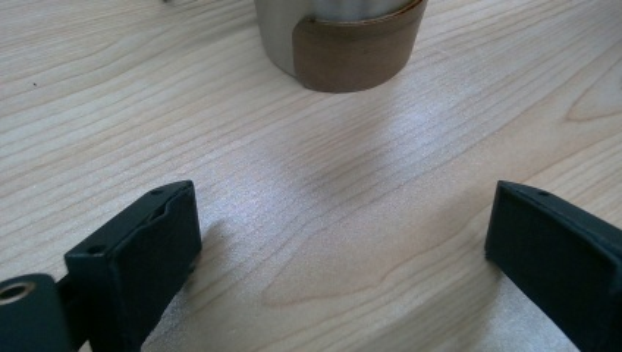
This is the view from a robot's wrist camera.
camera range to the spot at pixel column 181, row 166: 11.2 centimeters
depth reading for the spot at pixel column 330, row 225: 10.3 centimeters
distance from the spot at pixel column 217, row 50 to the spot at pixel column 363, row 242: 10.2 centimeters
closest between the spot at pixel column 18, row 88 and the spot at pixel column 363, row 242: the spot at pixel column 363, row 242
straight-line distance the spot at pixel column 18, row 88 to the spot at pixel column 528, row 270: 18.7 centimeters
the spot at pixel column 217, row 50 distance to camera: 13.8 centimeters
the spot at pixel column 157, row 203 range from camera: 7.4 centimeters
